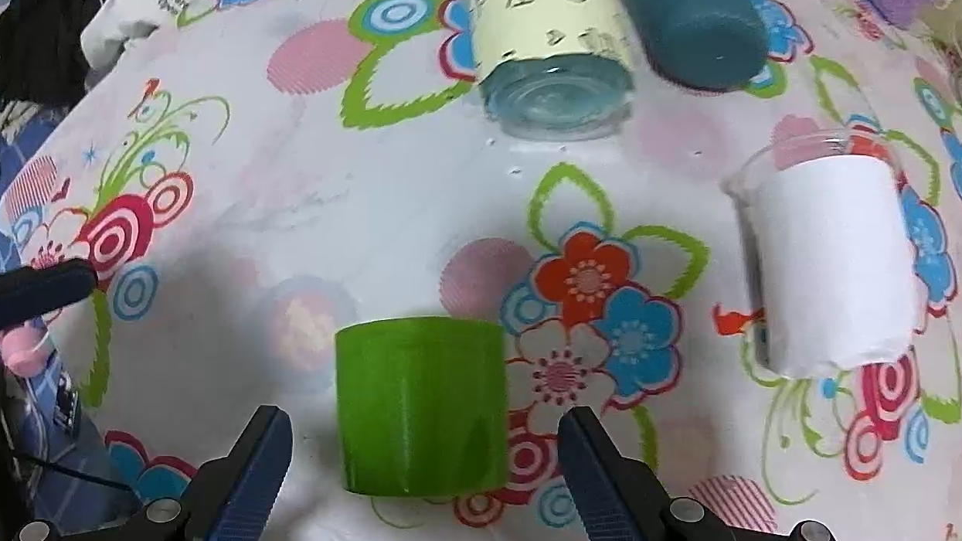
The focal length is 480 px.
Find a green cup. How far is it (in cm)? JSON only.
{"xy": [420, 386], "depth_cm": 11.9}
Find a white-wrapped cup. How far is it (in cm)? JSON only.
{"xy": [820, 197], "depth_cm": 11.3}
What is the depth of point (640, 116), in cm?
19.4
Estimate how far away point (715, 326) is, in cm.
15.9
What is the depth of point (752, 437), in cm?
14.4
